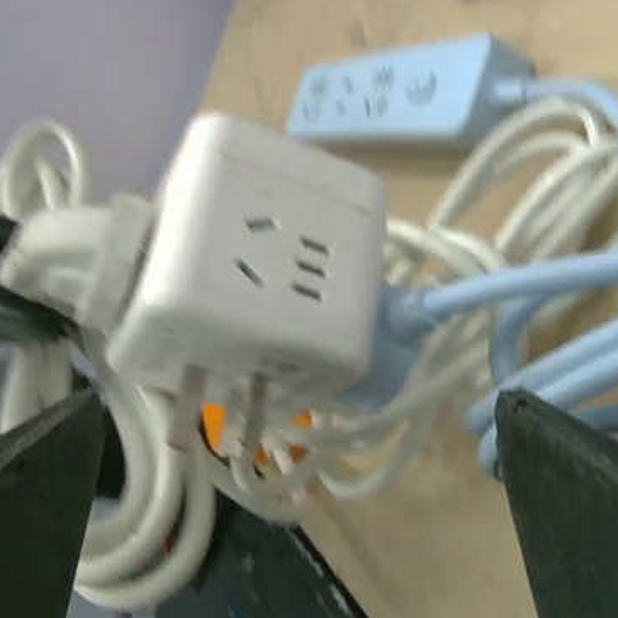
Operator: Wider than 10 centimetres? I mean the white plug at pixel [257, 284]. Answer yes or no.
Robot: No
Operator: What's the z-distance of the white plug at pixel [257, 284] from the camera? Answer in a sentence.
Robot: The white plug at pixel [257, 284] appears at a camera distance of 16.6 centimetres.
